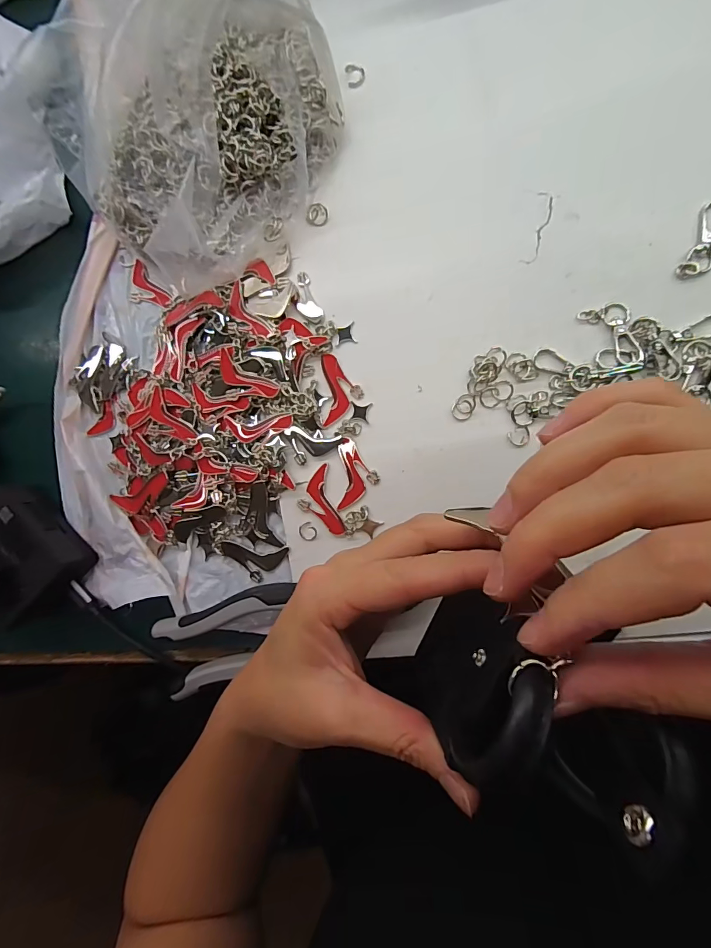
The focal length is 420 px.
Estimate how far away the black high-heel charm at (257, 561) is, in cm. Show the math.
Opposite edges: (220, 548), (288, 554)
Real span ≈ 4.6 cm
Span in pixels = √((288 - 220)² + (554 - 548)²) = 68 px
Distance = focal length · real span / span in pixels = 420 · 4.6 / 68 = 28.4 cm
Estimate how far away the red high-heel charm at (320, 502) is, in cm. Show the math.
Opposite edges: (321, 465), (341, 535)
Real span ≈ 4.8 cm
Span in pixels = √((341 - 321)² + (535 - 465)²) = 73 px
Distance = focal length · real span / span in pixels = 420 · 4.8 / 73 = 27.6 cm
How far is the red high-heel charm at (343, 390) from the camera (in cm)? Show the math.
Opposite edges: (327, 353), (328, 426)
Real span ≈ 4.7 cm
Span in pixels = √((328 - 327)² + (426 - 353)²) = 73 px
Distance = focal length · real span / span in pixels = 420 · 4.7 / 73 = 27.0 cm
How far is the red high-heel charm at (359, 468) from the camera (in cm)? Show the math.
Opposite edges: (348, 439), (347, 508)
Real span ≈ 4.4 cm
Span in pixels = √((348 - 347)² + (508 - 439)²) = 69 px
Distance = focal length · real span / span in pixels = 420 · 4.4 / 69 = 26.8 cm
